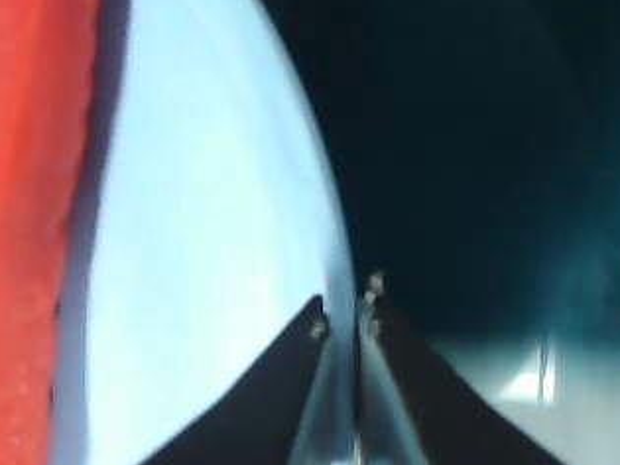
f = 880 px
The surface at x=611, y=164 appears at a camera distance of 19.0 centimetres.
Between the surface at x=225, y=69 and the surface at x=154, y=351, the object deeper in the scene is the surface at x=154, y=351.
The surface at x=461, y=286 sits 20.9 centimetres from the camera.
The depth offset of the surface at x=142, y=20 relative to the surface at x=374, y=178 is -5.3 centimetres.
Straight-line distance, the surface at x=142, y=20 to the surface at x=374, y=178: 7.5 centimetres.
